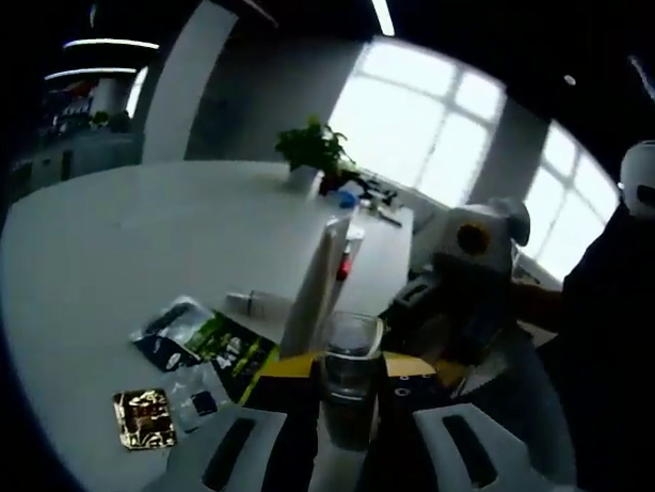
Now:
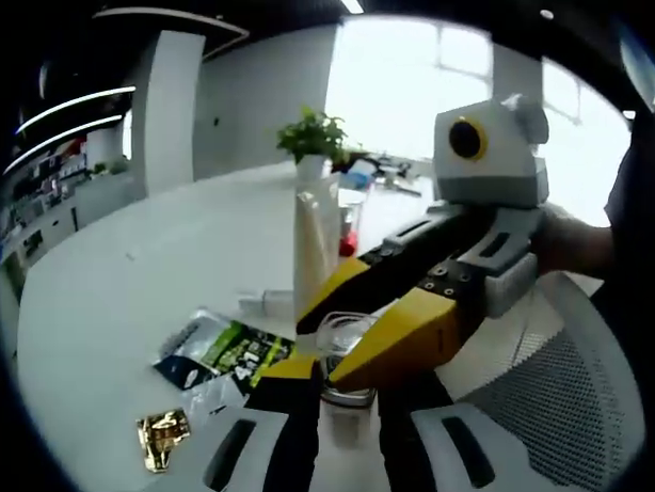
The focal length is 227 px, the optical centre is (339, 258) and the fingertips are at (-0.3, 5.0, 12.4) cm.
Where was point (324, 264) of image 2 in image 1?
[327, 288]
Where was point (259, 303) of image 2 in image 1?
[246, 302]
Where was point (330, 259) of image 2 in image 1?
[330, 284]
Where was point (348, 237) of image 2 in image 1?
[344, 264]
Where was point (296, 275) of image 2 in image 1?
[301, 293]
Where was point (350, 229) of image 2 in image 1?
[347, 259]
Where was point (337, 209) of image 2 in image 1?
[344, 242]
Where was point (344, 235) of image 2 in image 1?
[342, 262]
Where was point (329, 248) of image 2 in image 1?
[332, 274]
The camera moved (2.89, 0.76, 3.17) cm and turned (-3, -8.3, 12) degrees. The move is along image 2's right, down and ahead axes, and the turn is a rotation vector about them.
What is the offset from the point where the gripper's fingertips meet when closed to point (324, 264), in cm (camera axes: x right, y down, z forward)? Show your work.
In image 1: (327, 288)
Lens distortion: small
Corrected for the turn = (327, 288) rotated by (3, 8.3, -12) degrees = (365, 275)
Shift in x = 365 - 324 = 41 px
Pixels from centre = 365 - 339 = 26 px
Depth = (focal length * move right - pixels from centre * move ahead) / shift = (227 * 2.89 - 26 * 3.17) / 41 = (656.03 - 82.42) / 41 = 573.61 / 41 = 14.0 cm
Right of the camera = (x - centre x) * depth / focal length = (324 - 339) * 14.0 / 227 = -0.9 cm
Down from the camera = (y - centre y) * depth / focal length = (264 - 258) * 14.0 / 227 = 0.4 cm
Offset = (right, down, depth) - fingertips = (-0.9, 0.4, 14.0) - (-0.3, 5.0, 12.4) = (-0.6, -4.6, 1.6) cm
Would the fingertips close on that exact spot? no
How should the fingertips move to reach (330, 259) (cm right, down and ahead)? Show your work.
In image 1: (330, 284)
Lens distortion: small
Corrected for the turn = (330, 284) rotated by (3, 8.3, -12) degrees = (367, 270)
Shift in x = 367 - 330 = 37 px
Pixels from centre = 367 - 339 = 28 px
Depth = (focal length * move right - pixels from centre * move ahead) / shift = (227 * 2.89 - 28 * 3.17) / 37 = (656.03 - 88.76) / 37 = 567.27 / 37 = 15.3 cm
Right of the camera = (x - centre x) * depth / focal length = (330 - 339) * 15.3 / 227 = -0.6 cm
Down from the camera = (y - centre y) * depth / focal length = (259 - 258) * 15.3 / 227 = 0.1 cm
Offset = (right, down, depth) - fingertips = (-0.6, 0.1, 15.3) - (-0.3, 5.0, 12.4) = (-0.3, -4.9, 2.9) cm
Would the fingertips close on that exact spot? no
